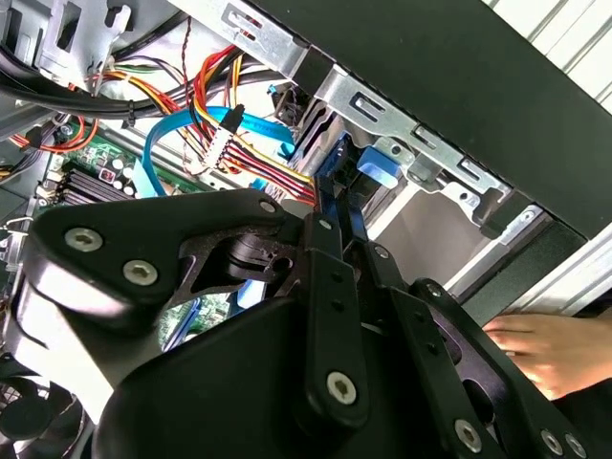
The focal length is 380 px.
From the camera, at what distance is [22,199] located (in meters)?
0.319

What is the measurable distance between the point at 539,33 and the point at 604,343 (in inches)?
12.14

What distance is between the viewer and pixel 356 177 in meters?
0.156

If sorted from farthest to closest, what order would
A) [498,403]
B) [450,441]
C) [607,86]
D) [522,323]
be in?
1. [522,323]
2. [607,86]
3. [498,403]
4. [450,441]

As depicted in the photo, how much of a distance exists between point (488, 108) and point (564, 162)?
0.120 ft

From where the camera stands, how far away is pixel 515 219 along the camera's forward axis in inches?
5.87

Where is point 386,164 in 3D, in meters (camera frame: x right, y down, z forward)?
(0.031, -0.024, 0.145)

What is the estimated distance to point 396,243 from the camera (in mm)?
270

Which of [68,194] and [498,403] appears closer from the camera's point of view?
[498,403]

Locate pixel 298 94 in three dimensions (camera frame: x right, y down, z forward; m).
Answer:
(-0.004, -0.089, 0.251)

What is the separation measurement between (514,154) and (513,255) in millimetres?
45

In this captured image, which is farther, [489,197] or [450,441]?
[489,197]

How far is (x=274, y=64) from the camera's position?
4.70 inches

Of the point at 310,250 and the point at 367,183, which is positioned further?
the point at 367,183

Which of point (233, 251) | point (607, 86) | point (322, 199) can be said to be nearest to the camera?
point (233, 251)

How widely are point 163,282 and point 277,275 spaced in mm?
50

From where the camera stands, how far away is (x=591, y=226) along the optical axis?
0.471 ft

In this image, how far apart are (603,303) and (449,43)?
427 millimetres

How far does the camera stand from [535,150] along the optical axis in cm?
12.9

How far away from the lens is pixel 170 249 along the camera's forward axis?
79 millimetres

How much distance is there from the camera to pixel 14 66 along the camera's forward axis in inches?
6.49

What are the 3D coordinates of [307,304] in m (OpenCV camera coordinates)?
(0.001, 0.017, 0.083)

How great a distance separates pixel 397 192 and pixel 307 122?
8.9 centimetres
